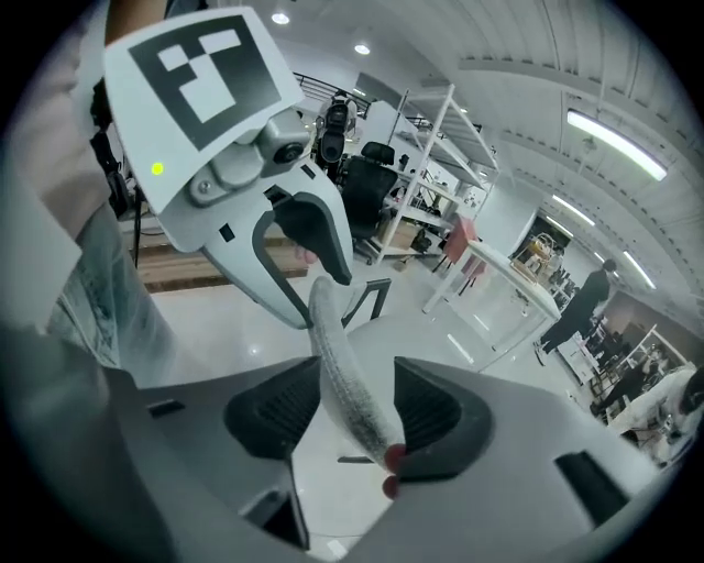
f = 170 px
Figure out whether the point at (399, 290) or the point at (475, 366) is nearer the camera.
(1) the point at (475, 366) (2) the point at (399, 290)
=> 1
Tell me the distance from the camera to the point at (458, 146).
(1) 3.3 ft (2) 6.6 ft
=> 2
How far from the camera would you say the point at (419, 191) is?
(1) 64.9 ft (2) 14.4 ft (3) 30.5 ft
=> 2
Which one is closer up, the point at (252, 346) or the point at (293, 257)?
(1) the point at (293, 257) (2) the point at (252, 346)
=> 2
